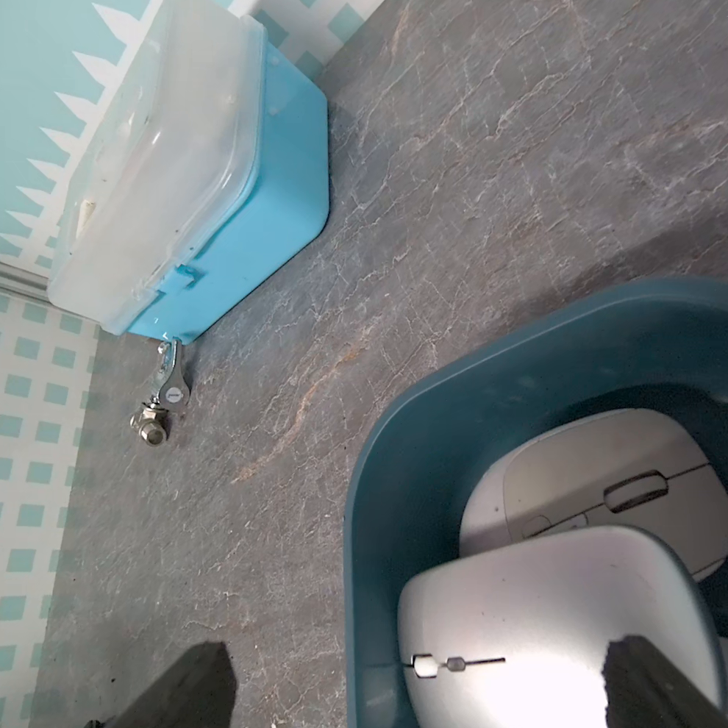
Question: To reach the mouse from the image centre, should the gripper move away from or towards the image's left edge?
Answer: away from

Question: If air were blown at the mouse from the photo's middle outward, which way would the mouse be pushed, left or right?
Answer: right

